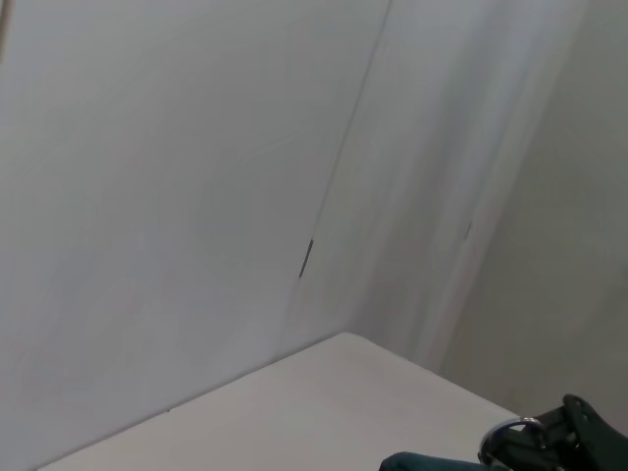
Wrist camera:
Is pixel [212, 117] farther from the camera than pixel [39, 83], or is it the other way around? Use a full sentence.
Measured from the camera, the farther of pixel [212, 117] and pixel [39, 83] is pixel [212, 117].
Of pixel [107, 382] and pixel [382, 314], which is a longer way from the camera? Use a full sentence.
Comparing pixel [107, 382] with pixel [382, 314], the object at greater depth is pixel [382, 314].
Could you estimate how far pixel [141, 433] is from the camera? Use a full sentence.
Pixel [141, 433] appears at a camera distance of 0.481 metres.
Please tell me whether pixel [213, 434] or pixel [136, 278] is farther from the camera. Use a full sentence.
Ranking pixel [213, 434] and pixel [136, 278] by depth, the farther comes out as pixel [213, 434].
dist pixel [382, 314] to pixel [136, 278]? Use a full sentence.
Taking depth into account, pixel [382, 314] and pixel [136, 278] are 0.619 metres apart.
